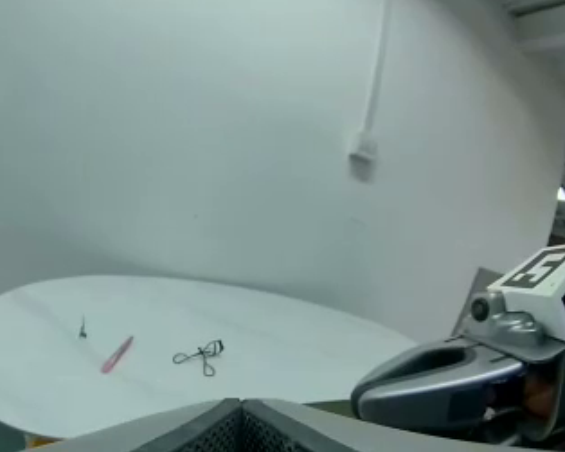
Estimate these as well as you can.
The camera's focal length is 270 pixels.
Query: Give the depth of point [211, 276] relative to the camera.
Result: Looks like 89.3 cm.
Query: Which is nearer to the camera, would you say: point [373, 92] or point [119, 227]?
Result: Point [119, 227], I think.
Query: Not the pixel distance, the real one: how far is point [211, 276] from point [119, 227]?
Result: Looks like 34.7 cm.
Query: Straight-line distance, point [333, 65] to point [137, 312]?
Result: Close to 101.4 cm.
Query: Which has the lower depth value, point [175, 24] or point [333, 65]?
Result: That's point [175, 24].
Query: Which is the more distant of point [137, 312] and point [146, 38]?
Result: Farther: point [146, 38]
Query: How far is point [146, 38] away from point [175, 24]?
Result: Around 10.2 cm.
